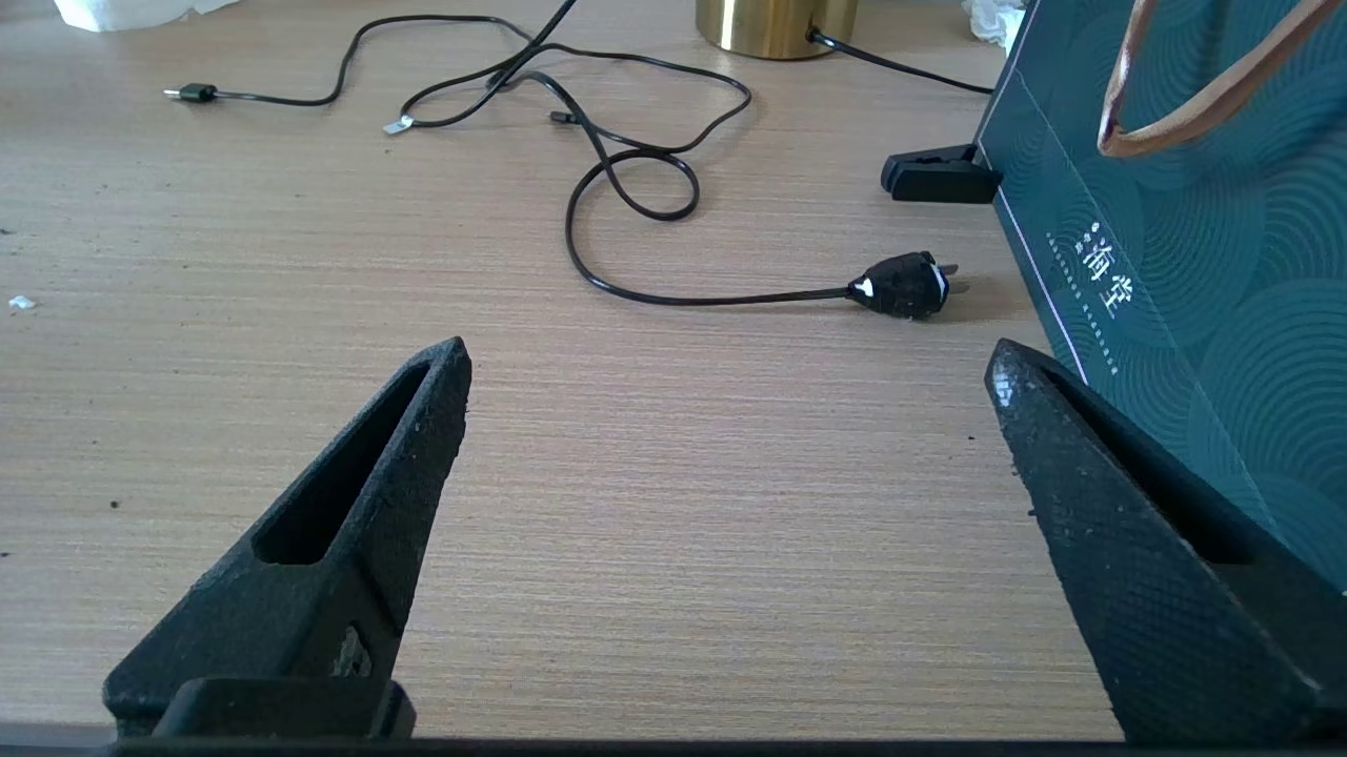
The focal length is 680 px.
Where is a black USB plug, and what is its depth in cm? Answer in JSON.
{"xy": [905, 287], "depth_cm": 34.0}
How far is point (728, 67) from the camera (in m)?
0.507
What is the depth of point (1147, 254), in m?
0.277
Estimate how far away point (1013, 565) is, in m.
0.270
